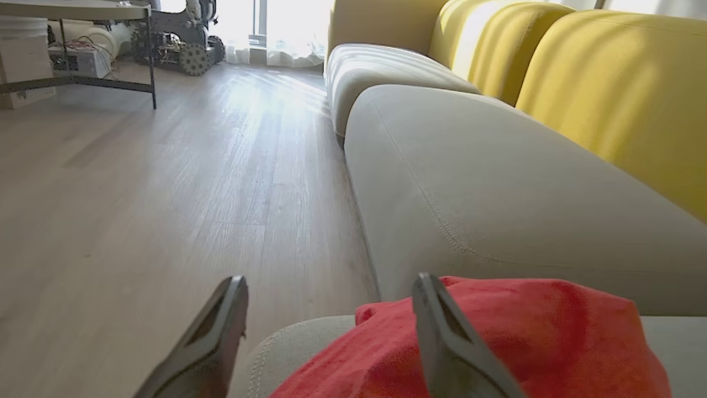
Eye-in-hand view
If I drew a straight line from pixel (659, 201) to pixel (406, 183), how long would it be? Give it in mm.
459 millimetres

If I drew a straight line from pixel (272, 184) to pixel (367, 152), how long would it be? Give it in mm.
464 millimetres

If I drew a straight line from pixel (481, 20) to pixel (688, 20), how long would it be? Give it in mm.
1009 millimetres

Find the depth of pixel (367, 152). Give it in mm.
1155 millimetres

